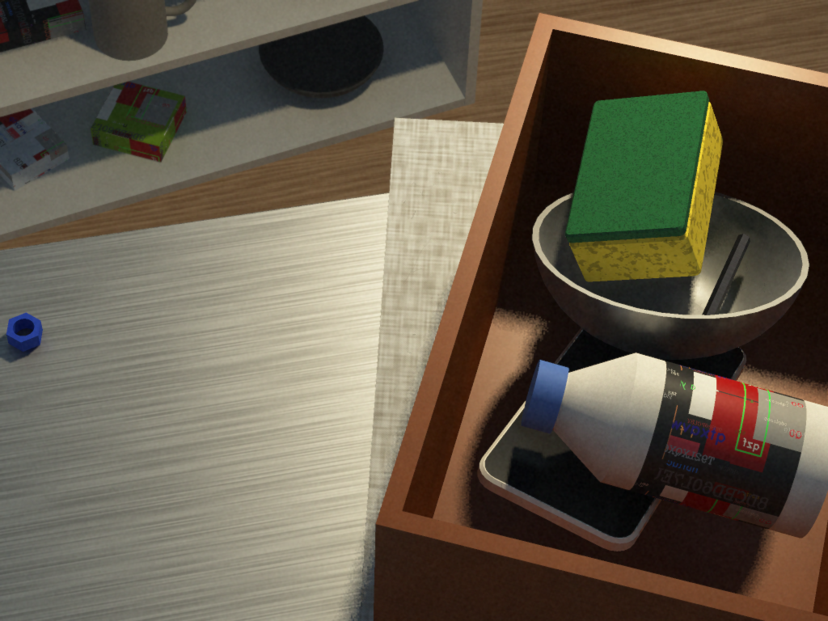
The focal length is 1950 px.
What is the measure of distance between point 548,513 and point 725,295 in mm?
156

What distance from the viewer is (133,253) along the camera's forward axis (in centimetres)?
102.2

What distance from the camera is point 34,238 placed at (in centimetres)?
213.3

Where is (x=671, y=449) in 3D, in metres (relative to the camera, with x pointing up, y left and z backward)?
(-0.059, -0.109, -0.825)

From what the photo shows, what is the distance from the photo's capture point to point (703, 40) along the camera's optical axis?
2334 mm

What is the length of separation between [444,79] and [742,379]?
52.28 inches

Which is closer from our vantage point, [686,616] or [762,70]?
[686,616]

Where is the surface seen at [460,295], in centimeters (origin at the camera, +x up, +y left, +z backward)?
(0.7, -2.1, -86.3)

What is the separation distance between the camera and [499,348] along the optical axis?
989 mm

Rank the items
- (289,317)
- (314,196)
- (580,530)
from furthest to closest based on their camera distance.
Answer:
1. (314,196)
2. (289,317)
3. (580,530)

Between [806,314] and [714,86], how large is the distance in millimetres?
133

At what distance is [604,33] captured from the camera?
0.96 meters

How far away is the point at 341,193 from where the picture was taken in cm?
218.1

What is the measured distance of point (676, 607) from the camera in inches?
30.86

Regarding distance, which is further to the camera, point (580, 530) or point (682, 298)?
point (682, 298)

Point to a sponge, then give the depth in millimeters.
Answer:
[645,187], 910 millimeters

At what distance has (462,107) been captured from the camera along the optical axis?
7.417ft

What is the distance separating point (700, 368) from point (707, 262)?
0.208 feet
